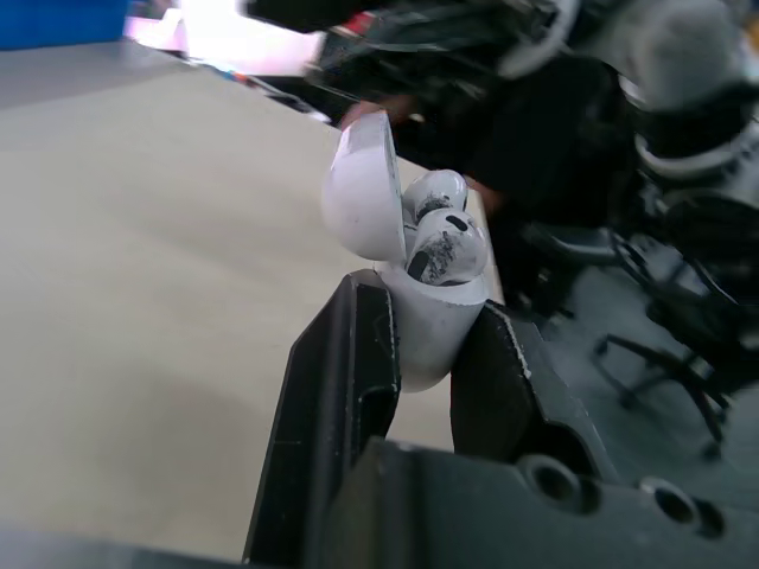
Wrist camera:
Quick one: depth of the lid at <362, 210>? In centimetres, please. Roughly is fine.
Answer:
7 centimetres
